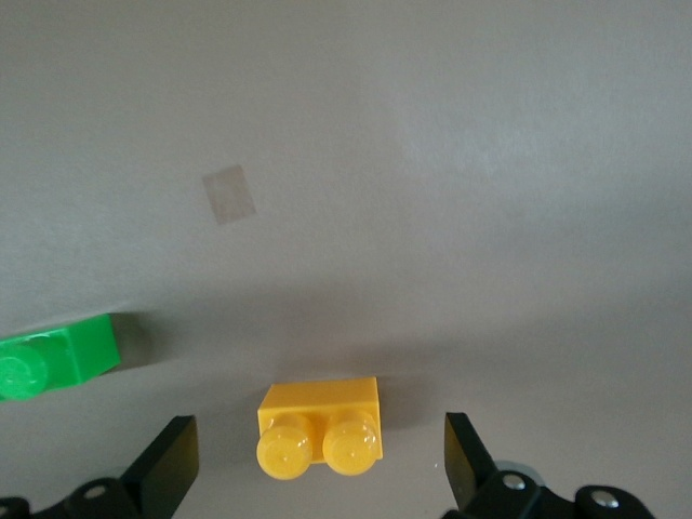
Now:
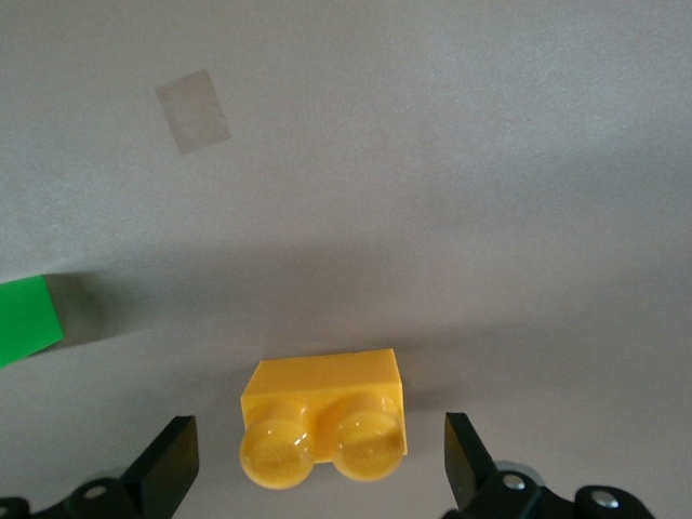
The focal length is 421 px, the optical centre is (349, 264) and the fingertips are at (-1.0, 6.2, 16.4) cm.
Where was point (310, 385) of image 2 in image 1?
[309, 403]
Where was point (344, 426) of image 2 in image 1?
[334, 433]
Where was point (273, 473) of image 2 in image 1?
[281, 467]
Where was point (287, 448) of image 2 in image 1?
[291, 448]
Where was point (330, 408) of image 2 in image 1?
[324, 420]
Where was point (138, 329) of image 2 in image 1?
[178, 357]
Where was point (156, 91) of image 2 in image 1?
[202, 179]
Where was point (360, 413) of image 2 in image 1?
[346, 424]
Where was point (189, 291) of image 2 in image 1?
[219, 328]
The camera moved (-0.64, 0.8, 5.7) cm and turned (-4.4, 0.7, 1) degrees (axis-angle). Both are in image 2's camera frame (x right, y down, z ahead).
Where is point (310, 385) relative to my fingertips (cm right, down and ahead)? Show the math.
Match in image 1: (309, 403)
Lens distortion: small
Corrected for the turn = (309, 403) rotated by (4.4, -0.7, -1) degrees = (307, 369)
Parallax in y = 369 - 385 = -16 px
Pixels from centre = 369 - 264 = 105 px
Depth = (focal length * move down - pixels from centre * move ahead) / parallax = (421 * 0.8 - 105 * 5.7) / (-16) = (336.8 - 598.5) / (-16) = -261.7 / (-16) = 16.4 cm
Right of the camera = (x - centre x) * depth / focal length = (310 - 349) * 16.4 / 421 = -1.5 cm
Down from the camera = (y - centre y) * depth / focal length = (385 - 264) * 16.4 / 421 = 4.7 cm
Offset = (right, down, depth) - fingertips = (-1.5, 4.7, 16.4) - (-1.0, 6.2, 16.4) = (-0.5, -1.5, 0.0) cm
Between the fingers? maybe
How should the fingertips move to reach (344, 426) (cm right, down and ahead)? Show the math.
Match in image 1: (334, 433)
Lens distortion: small
Corrected for the turn = (334, 433) rotated by (4.4, -0.7, -1) degrees = (332, 397)
Parallax in y = 397 - 426 = -29 px
Pixels from centre = 397 - 264 = 133 px
Depth = (focal length * move down - pixels from centre * move ahead) / parallax = (421 * 0.8 - 133 * 5.7) / (-29) = (336.8 - 758.1) / (-29) = -421.3 / (-29) = 14.5 cm
Right of the camera = (x - centre x) * depth / focal length = (344 - 349) * 14.5 / 421 = -0.2 cm
Down from the camera = (y - centre y) * depth / focal length = (426 - 264) * 14.5 / 421 = 5.6 cm
Offset = (right, down, depth) - fingertips = (-0.2, 5.6, 14.5) - (-1.0, 6.2, 16.4) = (0.8, -0.6, -1.9) cm
Between the fingers? yes
